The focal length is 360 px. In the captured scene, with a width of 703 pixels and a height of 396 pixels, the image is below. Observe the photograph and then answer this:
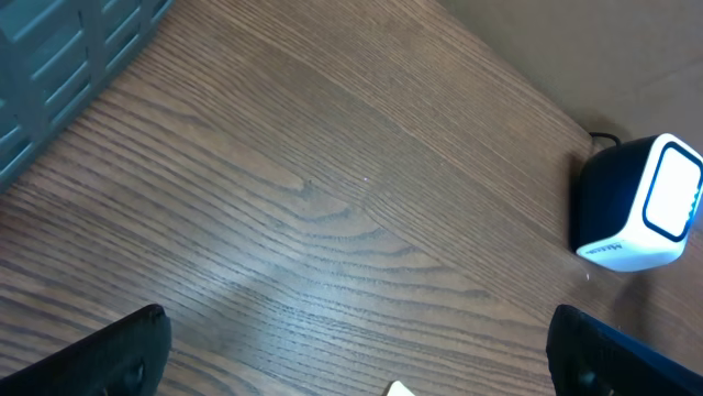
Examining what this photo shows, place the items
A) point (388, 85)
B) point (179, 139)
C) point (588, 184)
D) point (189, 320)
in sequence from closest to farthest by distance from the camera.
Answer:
point (189, 320) < point (179, 139) < point (388, 85) < point (588, 184)

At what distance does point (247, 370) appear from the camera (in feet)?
0.688

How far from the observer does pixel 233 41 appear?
258 mm

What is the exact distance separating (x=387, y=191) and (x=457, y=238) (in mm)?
77

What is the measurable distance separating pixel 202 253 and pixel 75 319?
6.8cm

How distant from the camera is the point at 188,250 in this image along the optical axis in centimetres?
21.1

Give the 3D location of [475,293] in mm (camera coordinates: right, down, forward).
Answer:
(104, 80, 301)

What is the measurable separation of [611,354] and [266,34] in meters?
0.281

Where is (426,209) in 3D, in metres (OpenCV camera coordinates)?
(0.062, 0.009, 0.300)

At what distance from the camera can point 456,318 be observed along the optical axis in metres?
0.286

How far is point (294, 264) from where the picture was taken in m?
0.238

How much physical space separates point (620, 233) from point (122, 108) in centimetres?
40.9

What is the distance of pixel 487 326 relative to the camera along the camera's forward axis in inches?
11.75

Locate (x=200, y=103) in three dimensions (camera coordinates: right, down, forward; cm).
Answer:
(-10.1, -6.3, 23.6)

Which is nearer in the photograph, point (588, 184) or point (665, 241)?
point (665, 241)

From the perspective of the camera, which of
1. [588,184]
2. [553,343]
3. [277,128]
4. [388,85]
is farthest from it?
[588,184]

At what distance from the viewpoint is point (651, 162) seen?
0.325 metres

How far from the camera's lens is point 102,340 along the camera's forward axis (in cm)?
7.0

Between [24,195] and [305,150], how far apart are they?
0.161 m

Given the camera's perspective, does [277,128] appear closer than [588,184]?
Yes

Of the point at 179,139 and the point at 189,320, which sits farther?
the point at 179,139

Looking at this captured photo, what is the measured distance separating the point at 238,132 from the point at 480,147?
0.748 ft

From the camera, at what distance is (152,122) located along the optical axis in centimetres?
21.9
